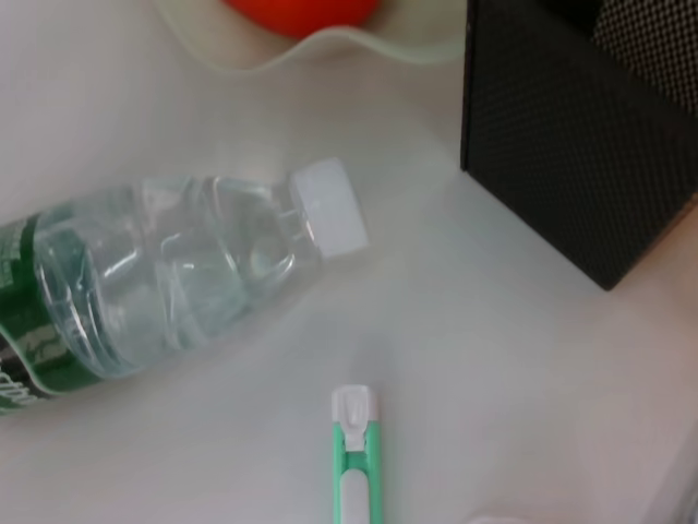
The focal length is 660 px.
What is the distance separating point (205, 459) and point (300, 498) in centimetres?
3.6

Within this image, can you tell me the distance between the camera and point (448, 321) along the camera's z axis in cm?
23.4

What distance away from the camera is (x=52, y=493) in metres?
0.232

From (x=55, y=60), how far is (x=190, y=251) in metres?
0.146

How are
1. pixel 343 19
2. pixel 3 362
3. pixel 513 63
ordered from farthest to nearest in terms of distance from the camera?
pixel 343 19
pixel 3 362
pixel 513 63

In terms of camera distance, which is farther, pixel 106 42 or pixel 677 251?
pixel 106 42

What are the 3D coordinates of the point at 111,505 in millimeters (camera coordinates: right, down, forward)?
(-84, 83, 228)

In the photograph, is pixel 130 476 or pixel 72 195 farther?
pixel 72 195

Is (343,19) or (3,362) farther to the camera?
(343,19)

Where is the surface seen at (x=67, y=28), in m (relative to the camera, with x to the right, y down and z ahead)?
(-0.130, -0.105, 0.299)

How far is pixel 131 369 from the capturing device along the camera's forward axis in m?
0.216

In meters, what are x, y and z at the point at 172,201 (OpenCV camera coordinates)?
(-0.058, -0.020, 0.209)

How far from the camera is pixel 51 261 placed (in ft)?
0.652

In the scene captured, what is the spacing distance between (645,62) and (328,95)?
0.119 m

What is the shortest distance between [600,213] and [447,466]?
0.311 ft

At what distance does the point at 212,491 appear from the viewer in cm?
22.5

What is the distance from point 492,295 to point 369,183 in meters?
0.064

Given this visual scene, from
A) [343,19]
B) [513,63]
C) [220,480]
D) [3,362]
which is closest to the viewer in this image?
[513,63]

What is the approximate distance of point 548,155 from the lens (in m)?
0.189

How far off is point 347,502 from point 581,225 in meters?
0.114

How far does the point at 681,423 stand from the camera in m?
0.214

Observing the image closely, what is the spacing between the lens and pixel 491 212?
24.5cm

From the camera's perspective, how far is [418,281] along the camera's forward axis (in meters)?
0.240
